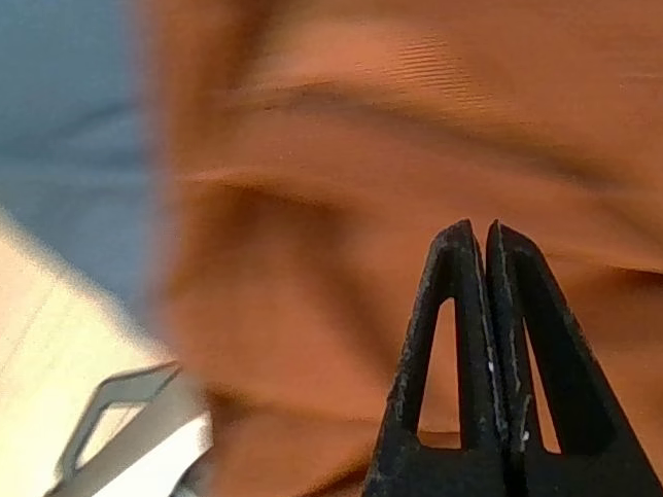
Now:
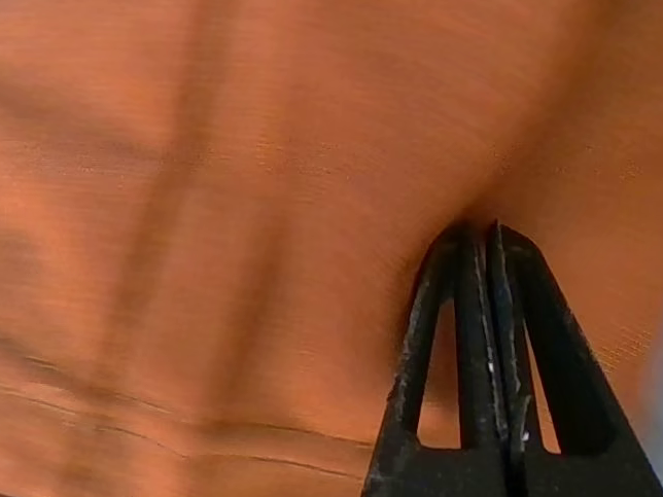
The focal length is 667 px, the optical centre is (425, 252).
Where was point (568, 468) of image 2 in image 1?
on the gripper
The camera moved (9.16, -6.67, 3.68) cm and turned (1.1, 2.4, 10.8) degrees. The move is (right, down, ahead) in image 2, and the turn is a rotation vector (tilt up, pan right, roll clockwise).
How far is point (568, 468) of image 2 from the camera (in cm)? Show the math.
In image 1: it moves with the camera, so can't triangulate
Depth by eye ≈ 7.8 cm
